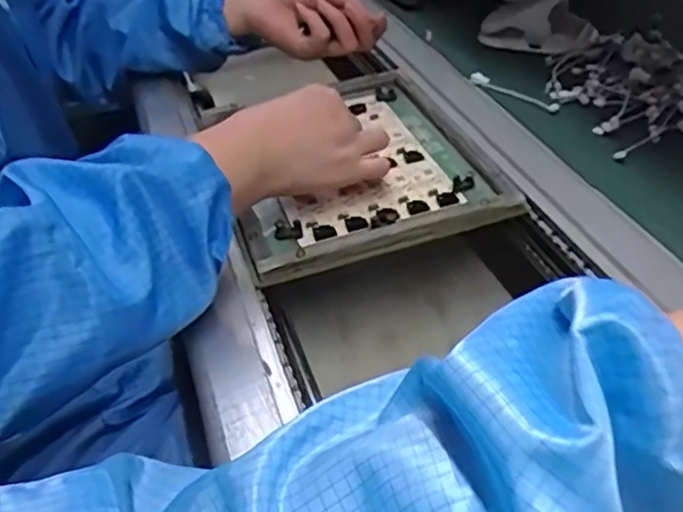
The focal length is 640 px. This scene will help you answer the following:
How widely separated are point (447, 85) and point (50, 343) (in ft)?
1.426

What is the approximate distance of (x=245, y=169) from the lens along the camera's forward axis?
1.358 feet

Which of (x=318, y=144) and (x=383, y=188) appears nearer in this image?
(x=318, y=144)

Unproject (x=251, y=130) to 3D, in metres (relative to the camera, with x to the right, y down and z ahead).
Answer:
(-0.058, -0.081, 0.418)

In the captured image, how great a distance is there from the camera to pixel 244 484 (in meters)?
0.213

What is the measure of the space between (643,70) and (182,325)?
46.3cm

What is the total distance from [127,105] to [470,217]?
1.454 feet

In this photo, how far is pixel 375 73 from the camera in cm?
62.3

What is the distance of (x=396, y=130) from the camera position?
55.6 cm

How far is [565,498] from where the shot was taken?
15.8cm

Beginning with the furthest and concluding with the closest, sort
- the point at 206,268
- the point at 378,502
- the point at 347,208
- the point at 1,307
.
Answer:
the point at 347,208, the point at 206,268, the point at 1,307, the point at 378,502

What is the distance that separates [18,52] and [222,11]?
0.188 meters

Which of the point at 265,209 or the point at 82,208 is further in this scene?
the point at 265,209

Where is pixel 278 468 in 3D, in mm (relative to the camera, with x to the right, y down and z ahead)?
(-21, 73, 221)

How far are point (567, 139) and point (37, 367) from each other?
45.0 centimetres

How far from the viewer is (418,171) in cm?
51.1

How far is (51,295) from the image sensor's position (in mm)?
296

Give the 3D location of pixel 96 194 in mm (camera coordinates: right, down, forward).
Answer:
(-122, -31, 329)

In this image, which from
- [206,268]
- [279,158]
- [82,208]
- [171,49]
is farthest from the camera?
[171,49]

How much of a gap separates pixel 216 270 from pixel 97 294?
8.5 cm

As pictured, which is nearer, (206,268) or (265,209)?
(206,268)

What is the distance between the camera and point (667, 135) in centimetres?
50.5

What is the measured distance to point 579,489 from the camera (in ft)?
0.514
